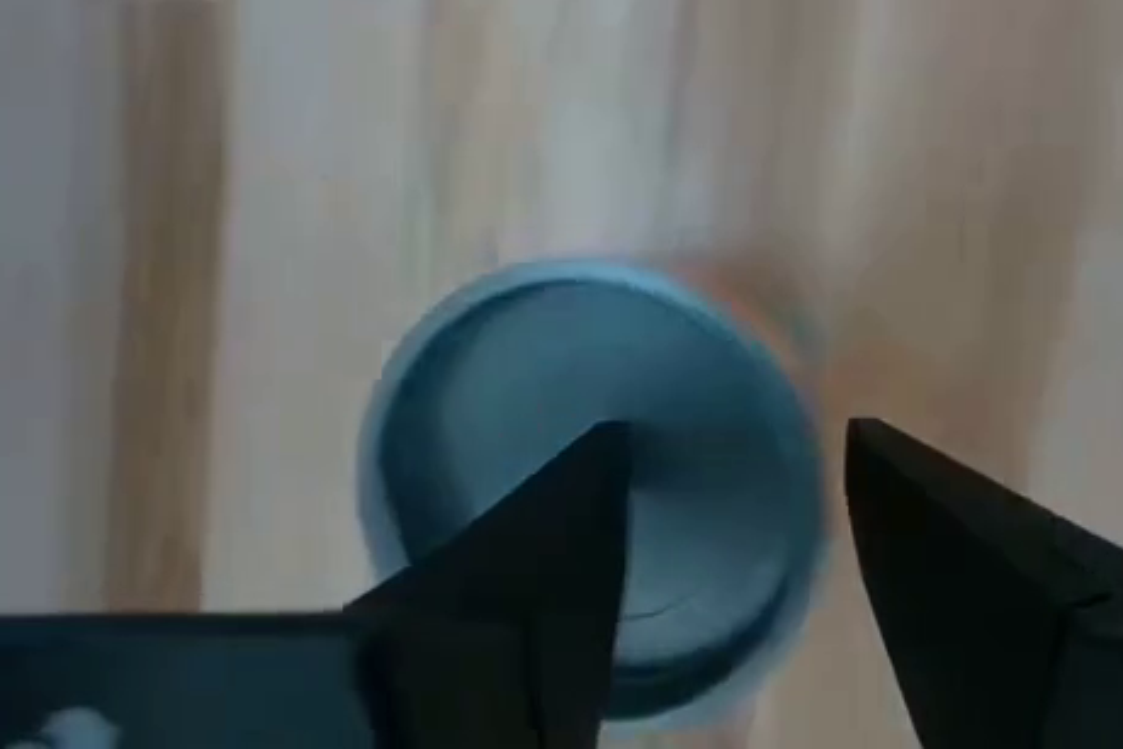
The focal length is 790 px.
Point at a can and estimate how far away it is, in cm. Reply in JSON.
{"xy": [570, 344], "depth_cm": 11.3}
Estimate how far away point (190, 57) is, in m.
0.171
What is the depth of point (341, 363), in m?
0.170
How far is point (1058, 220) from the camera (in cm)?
14.0
